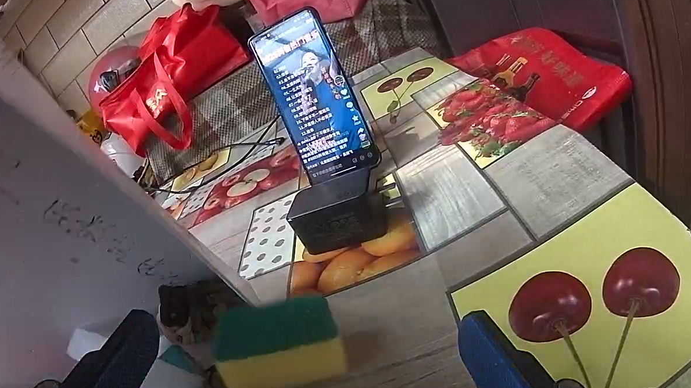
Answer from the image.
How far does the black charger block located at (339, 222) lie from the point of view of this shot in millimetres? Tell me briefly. Somewhere near 252 mm.
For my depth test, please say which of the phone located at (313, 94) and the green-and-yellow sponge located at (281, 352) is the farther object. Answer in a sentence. The phone sits farther back.
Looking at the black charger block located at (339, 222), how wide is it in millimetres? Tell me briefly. Just about 71 mm.
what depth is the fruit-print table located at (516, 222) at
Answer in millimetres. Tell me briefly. Roughly 182 mm.
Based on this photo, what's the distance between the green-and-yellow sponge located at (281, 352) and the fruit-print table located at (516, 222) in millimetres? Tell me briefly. Around 147 mm.
